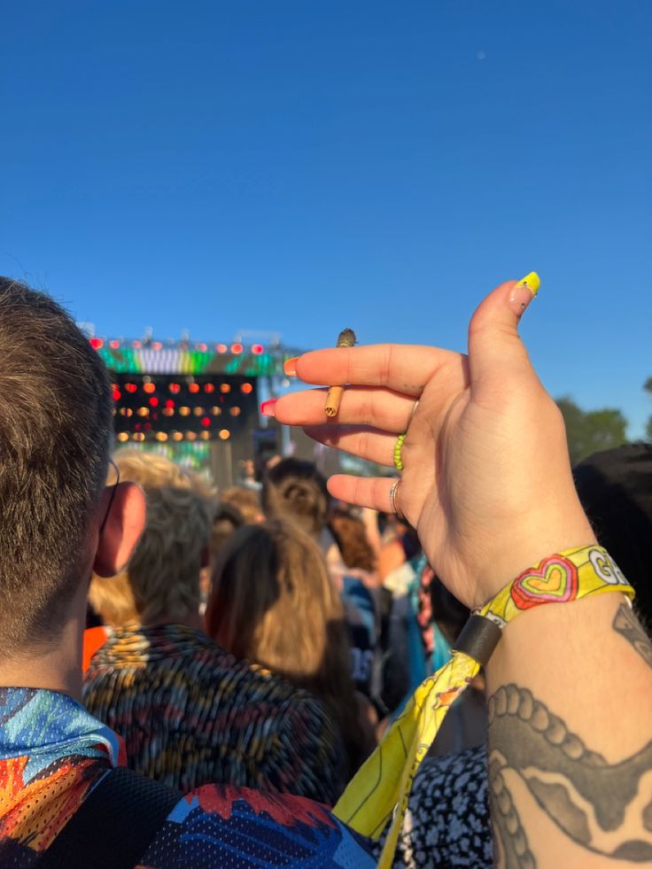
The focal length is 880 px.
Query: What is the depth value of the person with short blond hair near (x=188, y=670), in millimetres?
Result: 1314
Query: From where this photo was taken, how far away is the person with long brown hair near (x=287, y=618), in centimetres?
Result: 155.7
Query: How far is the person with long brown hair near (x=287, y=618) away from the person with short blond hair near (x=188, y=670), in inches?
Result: 11.0
